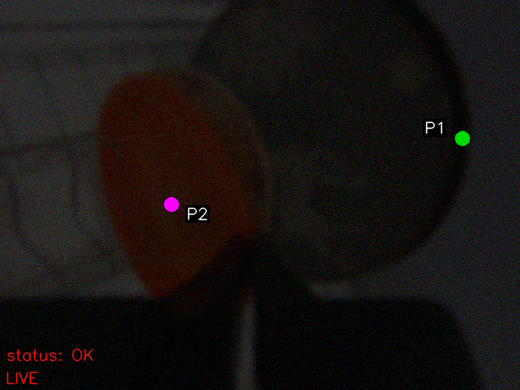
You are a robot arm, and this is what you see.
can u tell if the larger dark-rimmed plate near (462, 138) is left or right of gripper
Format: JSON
{"estimate": "right"}
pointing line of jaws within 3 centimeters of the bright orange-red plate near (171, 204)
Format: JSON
{"estimate": false}
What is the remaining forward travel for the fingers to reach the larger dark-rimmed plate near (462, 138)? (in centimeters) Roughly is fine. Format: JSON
{"estimate_cm": 5}
